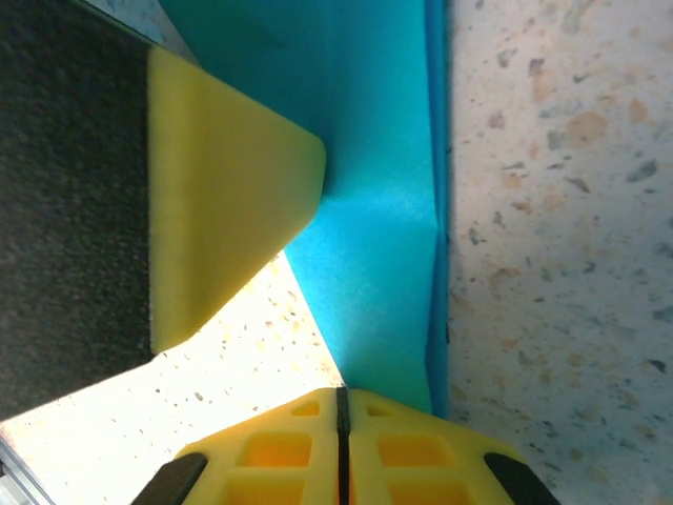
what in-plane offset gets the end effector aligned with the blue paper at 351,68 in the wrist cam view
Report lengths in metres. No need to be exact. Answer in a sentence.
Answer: Correction is 0.00 metres right and 0.07 metres up.
